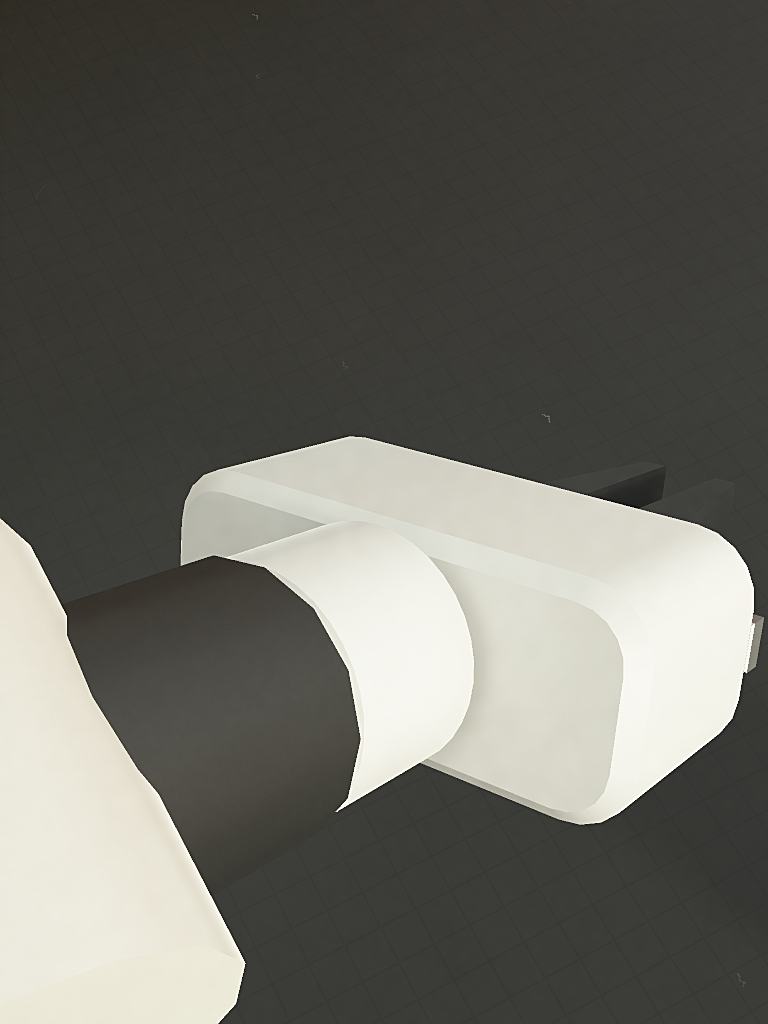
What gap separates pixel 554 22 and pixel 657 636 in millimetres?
499

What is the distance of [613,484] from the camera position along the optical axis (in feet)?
1.219

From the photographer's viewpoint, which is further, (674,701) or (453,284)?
(453,284)

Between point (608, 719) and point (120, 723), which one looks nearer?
point (120, 723)

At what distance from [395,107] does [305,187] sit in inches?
2.52

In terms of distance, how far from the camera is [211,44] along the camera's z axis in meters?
0.675

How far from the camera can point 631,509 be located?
11.63 inches

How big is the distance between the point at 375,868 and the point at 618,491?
16.0 centimetres

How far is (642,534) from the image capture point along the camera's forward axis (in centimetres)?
27.9

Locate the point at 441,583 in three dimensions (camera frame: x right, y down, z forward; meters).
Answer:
(0.011, 0.013, 0.262)

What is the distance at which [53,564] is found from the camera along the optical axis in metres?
0.521

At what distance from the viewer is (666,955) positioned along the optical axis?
1.444 feet

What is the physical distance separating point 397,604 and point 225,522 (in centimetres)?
6.2

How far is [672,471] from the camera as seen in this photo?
537mm

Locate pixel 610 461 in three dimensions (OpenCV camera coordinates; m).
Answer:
(0.087, -0.019, 0.540)

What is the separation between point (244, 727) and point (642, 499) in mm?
203

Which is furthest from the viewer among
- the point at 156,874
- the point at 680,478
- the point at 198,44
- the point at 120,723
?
the point at 198,44

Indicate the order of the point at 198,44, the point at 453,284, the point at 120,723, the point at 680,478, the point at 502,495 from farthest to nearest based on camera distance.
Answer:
the point at 198,44 > the point at 453,284 > the point at 680,478 > the point at 502,495 > the point at 120,723

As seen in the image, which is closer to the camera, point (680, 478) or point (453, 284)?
point (680, 478)

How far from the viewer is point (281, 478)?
297mm

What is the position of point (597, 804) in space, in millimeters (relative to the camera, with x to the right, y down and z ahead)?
(39, 53, 257)

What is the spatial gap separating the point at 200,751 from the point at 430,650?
0.060 meters

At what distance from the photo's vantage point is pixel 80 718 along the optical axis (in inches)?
7.33
